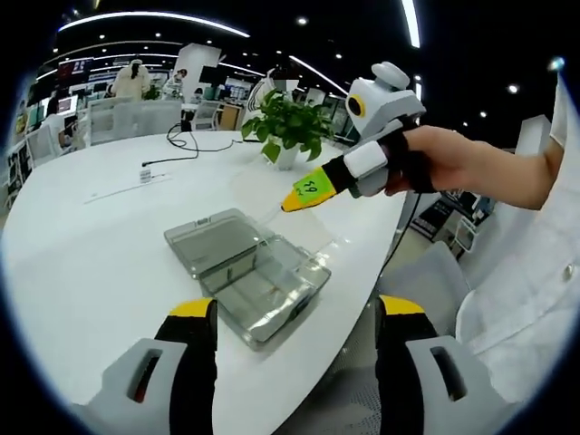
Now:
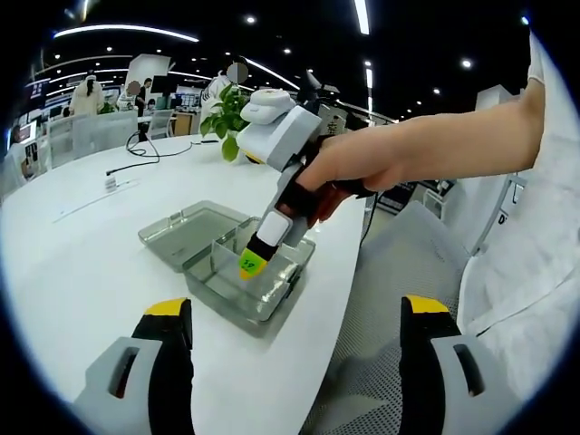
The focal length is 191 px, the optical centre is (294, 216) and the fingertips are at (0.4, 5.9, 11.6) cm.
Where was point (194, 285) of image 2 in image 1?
[207, 294]
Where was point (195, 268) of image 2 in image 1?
[210, 278]
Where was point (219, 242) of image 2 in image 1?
[241, 255]
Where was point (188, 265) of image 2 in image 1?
[206, 273]
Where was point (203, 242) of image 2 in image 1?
[225, 253]
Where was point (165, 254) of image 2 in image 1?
[187, 258]
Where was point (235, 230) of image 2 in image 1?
[256, 246]
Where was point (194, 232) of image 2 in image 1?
[218, 240]
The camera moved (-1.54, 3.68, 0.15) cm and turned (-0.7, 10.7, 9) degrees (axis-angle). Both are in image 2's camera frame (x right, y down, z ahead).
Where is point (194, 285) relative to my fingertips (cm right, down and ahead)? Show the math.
Match in image 1: (207, 294)
Lens distortion: too large to triangulate
Estimated depth: about 18.5 cm
Right of the camera: about -11.3 cm
Down from the camera: about 7.7 cm
Offset = (right, down, depth) - fingertips = (-11.3, 7.7, 18.5) - (0.4, 5.9, 11.6) = (-11.7, 1.8, 6.9) cm
Between the fingers? no
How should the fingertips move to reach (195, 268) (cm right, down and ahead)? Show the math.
Match in image 1: (210, 278)
Lens distortion: too large to triangulate
Estimated depth: about 21.2 cm
Right of the camera: about -12.5 cm
Down from the camera: about 6.6 cm
Offset = (right, down, depth) - fingertips = (-12.5, 6.6, 21.2) - (0.4, 5.9, 11.6) = (-12.9, 0.7, 9.6) cm
Between the fingers? no
